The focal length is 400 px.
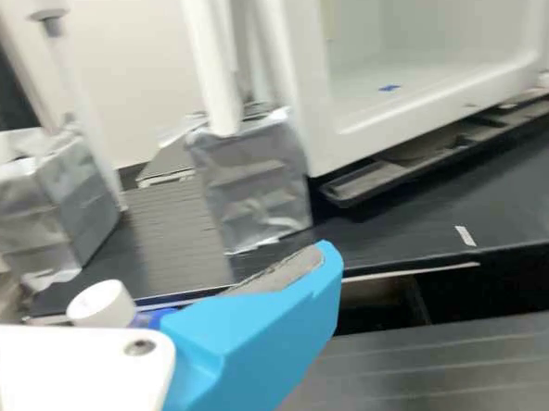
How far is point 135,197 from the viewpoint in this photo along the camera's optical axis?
0.570 m

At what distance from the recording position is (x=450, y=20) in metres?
0.552

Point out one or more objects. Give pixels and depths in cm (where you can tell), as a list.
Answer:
- white-capped bottle [103,305]
- white cabinet [303,90]: 35.3 cm

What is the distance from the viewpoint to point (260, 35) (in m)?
0.368

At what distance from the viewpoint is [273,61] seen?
364mm

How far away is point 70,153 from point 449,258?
0.390m

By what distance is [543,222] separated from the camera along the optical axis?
0.324 meters

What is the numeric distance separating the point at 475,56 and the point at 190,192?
414mm

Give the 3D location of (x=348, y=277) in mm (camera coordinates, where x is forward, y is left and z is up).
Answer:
(333, -60, -59)

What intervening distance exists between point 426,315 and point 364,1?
51.6 centimetres

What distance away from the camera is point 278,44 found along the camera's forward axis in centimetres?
34.4

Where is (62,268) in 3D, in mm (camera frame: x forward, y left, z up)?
(441, 230, -69)

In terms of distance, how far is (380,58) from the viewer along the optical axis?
0.662 m

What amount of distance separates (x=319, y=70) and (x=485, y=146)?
198mm

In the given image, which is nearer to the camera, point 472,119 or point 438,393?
point 438,393

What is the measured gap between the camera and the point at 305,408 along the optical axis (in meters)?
0.277

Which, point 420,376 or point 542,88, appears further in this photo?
point 542,88
